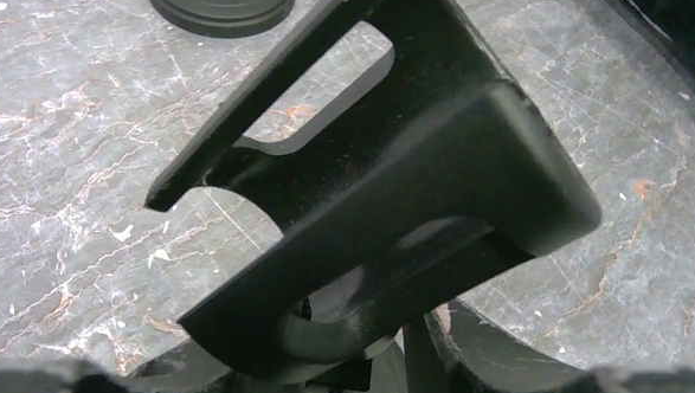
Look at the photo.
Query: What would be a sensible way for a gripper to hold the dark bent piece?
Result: Grip a flat wall firmly, away from the openings.
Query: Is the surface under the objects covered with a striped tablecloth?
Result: No, it's a bare marbled surface.
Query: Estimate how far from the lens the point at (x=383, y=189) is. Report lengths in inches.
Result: Looks like 2.6 inches.
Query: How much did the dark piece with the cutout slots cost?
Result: The photo gives no way to tell its price.
